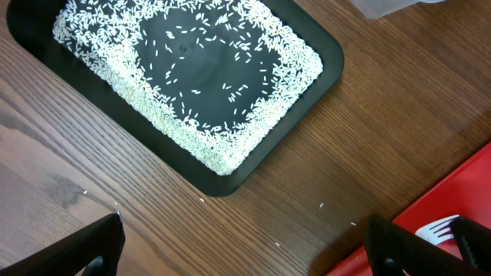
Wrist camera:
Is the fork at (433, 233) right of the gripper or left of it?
right

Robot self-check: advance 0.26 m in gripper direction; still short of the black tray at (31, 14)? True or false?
false

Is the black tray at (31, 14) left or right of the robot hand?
left

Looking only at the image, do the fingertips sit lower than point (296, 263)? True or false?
false

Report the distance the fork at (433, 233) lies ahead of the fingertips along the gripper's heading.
130 mm

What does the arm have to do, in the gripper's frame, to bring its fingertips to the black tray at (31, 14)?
210 mm left, 75 mm up, 200 mm forward

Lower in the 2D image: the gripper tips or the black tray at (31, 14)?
the gripper tips

